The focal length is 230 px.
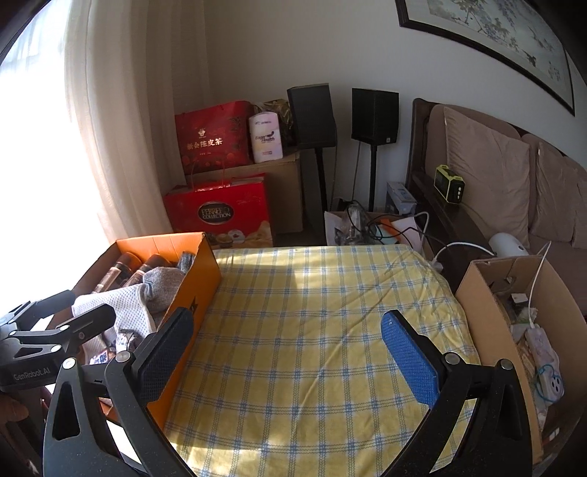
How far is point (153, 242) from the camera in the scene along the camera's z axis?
14.13 inches

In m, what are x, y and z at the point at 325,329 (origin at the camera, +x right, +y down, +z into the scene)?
(0.051, 0.114, 0.284)

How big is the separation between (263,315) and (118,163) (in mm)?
434

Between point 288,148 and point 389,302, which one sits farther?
point 288,148

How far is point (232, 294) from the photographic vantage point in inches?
13.96

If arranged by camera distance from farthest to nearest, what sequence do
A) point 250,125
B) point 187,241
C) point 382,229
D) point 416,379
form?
point 382,229
point 250,125
point 187,241
point 416,379

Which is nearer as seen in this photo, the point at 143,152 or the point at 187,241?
the point at 187,241

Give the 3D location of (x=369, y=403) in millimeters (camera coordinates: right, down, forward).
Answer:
(90, 175, 190)

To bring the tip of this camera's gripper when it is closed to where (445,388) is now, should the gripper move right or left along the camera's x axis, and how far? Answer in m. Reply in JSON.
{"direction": "right", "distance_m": 0.048}

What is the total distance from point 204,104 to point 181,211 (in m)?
0.49

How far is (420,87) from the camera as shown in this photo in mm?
709

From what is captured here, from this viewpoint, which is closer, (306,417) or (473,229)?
(306,417)

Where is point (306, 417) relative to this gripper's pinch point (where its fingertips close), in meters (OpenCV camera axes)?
(0.019, 0.148, 0.059)

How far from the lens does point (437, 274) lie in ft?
1.13

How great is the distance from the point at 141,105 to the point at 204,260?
0.44 m

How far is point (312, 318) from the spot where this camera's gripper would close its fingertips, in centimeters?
18.8

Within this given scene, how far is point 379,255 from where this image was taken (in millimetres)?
393

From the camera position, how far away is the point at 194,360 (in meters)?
0.25

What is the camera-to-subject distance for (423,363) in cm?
6.1

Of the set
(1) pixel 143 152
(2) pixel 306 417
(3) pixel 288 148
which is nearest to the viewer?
(2) pixel 306 417

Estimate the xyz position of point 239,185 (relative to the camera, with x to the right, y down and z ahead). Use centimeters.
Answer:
(-13.2, -16.1, 60.0)

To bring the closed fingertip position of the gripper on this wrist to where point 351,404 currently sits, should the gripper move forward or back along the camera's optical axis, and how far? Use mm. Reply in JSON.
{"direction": "forward", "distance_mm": 65}

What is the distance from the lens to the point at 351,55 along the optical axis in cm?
68.3

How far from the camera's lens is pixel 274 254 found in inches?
16.51

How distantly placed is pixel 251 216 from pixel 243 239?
0.295ft

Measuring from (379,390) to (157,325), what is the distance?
279 millimetres

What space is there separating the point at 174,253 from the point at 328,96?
629 mm
